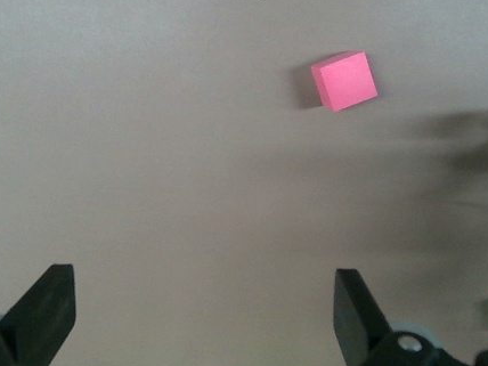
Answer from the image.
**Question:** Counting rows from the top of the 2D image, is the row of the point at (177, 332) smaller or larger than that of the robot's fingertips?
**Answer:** larger

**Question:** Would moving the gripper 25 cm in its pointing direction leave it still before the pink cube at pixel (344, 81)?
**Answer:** yes

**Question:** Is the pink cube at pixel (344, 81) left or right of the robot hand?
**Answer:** right

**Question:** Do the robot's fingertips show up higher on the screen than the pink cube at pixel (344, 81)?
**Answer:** no

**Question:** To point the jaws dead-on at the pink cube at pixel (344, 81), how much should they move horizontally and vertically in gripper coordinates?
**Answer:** 14.9 cm to the right, 8.4 cm up

